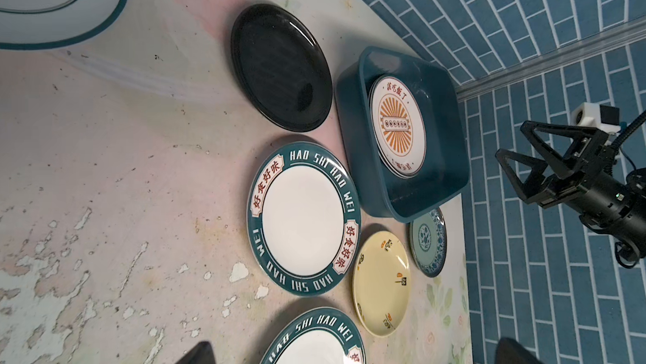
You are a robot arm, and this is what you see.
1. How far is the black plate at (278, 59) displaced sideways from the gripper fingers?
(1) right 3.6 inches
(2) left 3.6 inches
2
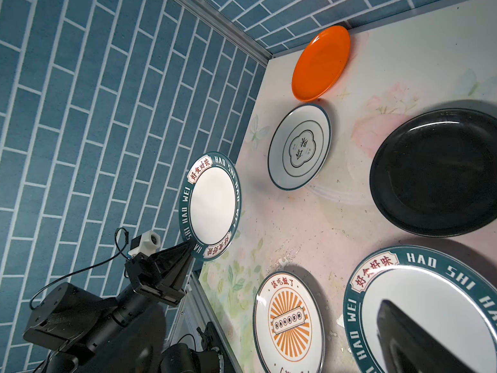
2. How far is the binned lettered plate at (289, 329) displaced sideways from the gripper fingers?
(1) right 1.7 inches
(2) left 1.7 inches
1
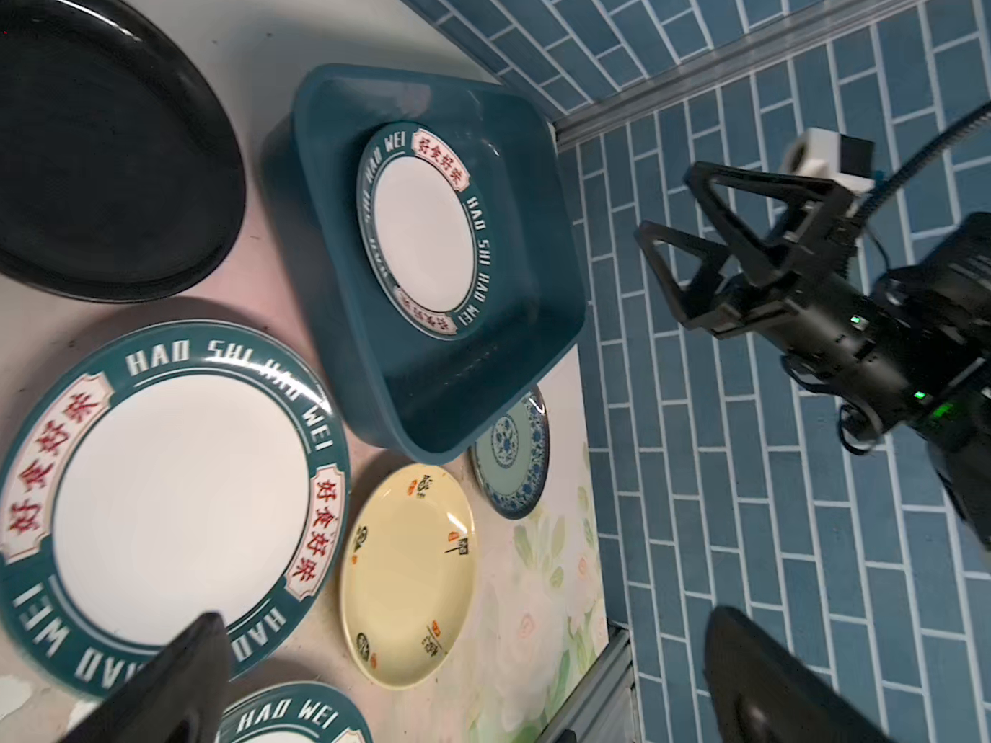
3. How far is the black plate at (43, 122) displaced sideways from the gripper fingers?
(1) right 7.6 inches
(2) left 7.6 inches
2
